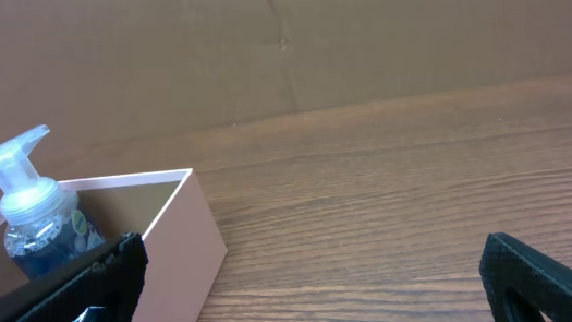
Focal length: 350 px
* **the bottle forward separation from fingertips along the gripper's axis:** 149 mm.
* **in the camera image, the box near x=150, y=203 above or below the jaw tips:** Above.
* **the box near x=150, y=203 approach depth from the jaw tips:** 210 mm.
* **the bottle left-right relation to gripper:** Left.
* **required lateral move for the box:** Left.
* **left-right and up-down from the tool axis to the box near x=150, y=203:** Left 157 mm / down 144 mm.
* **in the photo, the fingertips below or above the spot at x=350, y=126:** Below.
